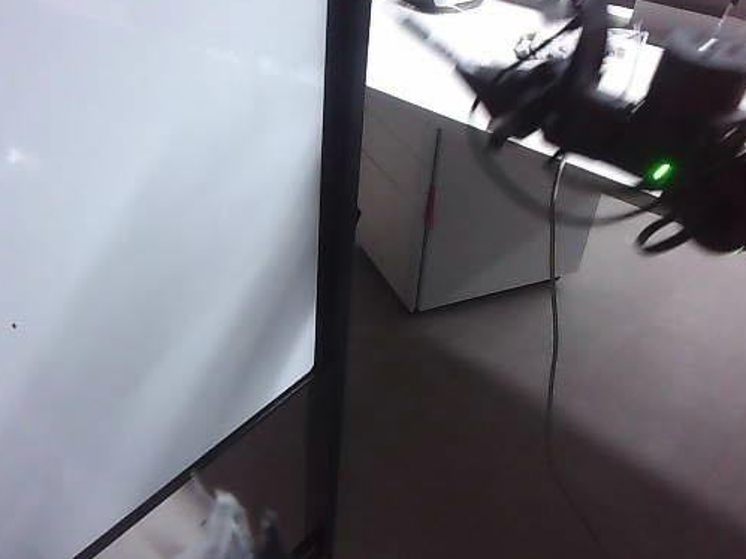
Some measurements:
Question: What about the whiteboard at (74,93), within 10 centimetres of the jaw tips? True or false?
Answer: false

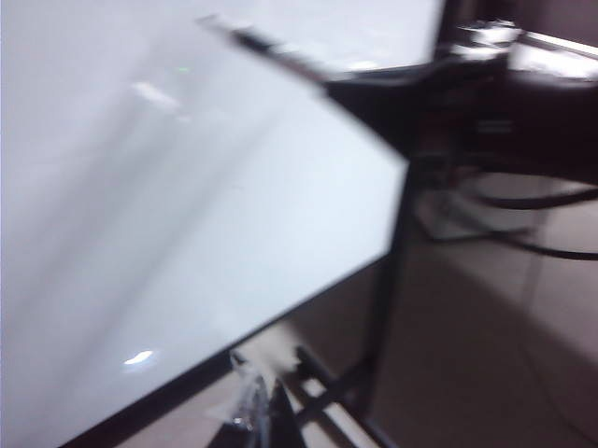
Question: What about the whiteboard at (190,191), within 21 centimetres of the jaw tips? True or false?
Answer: false

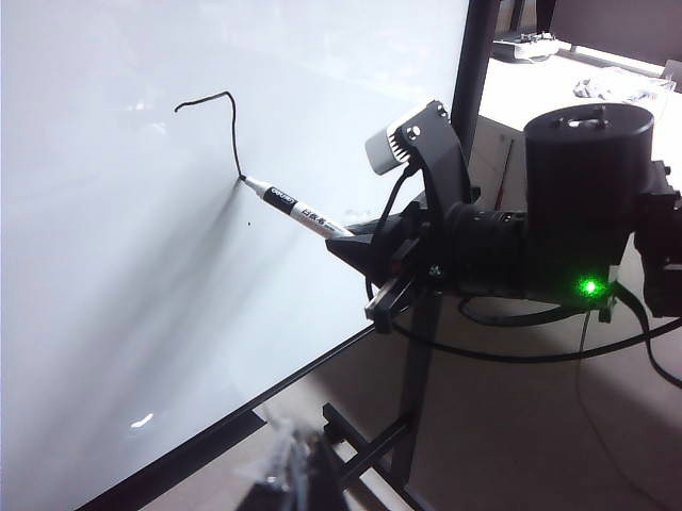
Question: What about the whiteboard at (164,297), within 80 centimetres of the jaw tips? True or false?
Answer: true

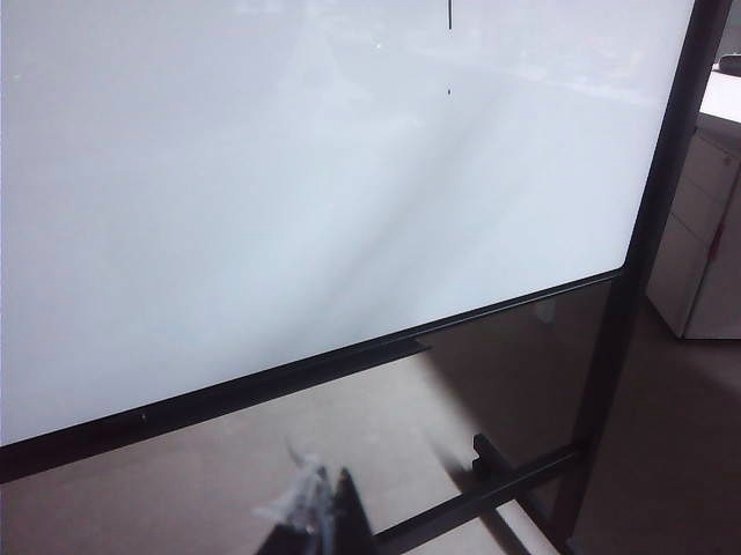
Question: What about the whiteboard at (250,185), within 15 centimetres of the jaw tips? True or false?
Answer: false

